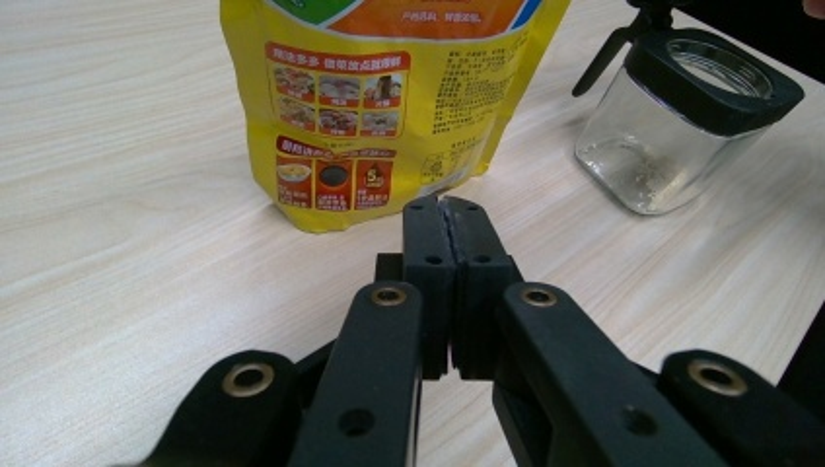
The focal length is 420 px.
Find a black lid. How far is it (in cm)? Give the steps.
Position in the image: (744, 109)
Opposite edges: (639, 39), (775, 121)
Span in the image = sqrt((775 - 639)^2 + (121 - 39)^2) = 159 px
Real span ≈ 7.9 cm
Depth = focal length * real span / span in the image = 420 * 7.9 / 159 = 20.9 cm
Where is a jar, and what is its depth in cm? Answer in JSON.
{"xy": [695, 100], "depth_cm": 20.4}
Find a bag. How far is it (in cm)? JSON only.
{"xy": [382, 82], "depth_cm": 15.4}
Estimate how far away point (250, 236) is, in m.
0.20
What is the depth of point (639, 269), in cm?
23.4
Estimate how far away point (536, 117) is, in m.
0.31
